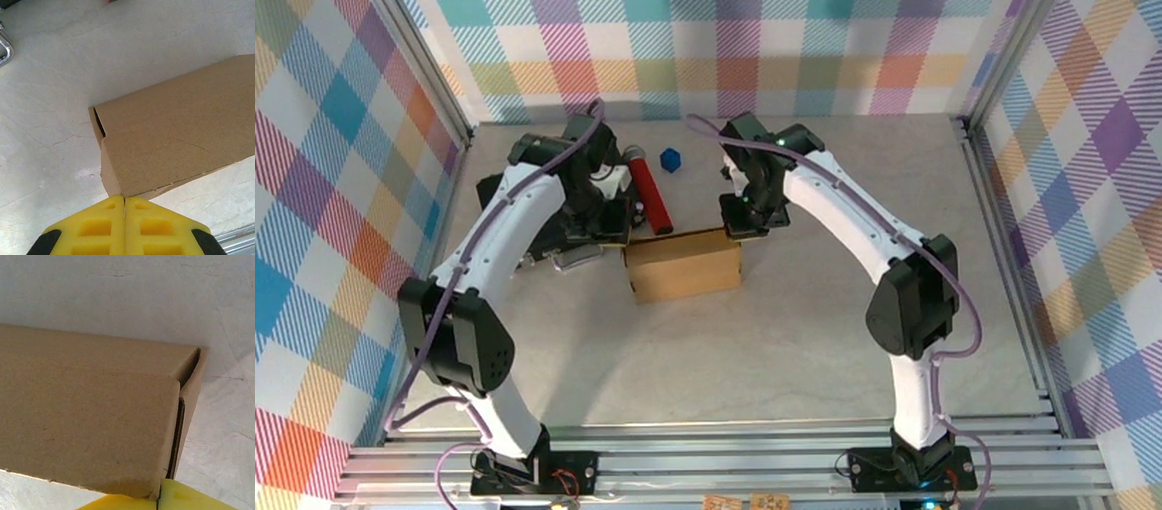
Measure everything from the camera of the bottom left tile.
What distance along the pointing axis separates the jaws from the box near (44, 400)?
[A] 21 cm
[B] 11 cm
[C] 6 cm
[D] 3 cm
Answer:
D
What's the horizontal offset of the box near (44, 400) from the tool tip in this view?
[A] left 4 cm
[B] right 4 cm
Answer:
A
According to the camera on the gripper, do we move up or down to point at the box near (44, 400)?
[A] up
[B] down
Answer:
A
